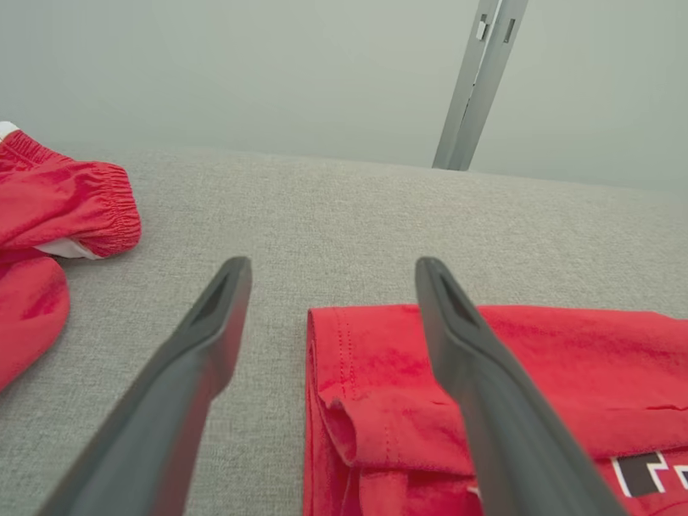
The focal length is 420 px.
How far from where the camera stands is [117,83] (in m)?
0.63

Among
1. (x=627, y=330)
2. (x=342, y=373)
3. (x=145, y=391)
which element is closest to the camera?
(x=145, y=391)

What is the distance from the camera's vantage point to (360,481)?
0.499ft

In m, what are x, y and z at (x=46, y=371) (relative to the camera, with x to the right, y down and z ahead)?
(-0.143, 0.055, 0.187)

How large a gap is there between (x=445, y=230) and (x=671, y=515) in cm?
21.5

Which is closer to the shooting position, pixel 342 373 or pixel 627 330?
pixel 342 373

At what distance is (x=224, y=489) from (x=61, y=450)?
71mm

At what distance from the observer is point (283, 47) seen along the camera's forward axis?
62.9cm

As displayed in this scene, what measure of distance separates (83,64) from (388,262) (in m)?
0.62

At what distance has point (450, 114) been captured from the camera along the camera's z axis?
725 millimetres

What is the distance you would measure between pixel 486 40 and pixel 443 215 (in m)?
0.46

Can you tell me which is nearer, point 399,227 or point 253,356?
point 253,356

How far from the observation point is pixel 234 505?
162 mm

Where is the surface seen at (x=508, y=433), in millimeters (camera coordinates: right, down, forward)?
(26, 28, 67)

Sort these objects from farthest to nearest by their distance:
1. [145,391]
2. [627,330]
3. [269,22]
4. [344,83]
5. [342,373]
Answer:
1. [344,83]
2. [269,22]
3. [627,330]
4. [342,373]
5. [145,391]

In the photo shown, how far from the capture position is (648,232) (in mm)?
394

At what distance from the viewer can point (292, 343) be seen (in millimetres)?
223

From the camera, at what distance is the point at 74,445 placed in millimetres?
166

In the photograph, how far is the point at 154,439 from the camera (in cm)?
6.1

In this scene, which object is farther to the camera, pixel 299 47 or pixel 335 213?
pixel 299 47

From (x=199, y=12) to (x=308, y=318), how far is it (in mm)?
573

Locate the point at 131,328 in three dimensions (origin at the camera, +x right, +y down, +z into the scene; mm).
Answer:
(-114, 38, 214)

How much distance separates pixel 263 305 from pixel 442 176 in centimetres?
28.6
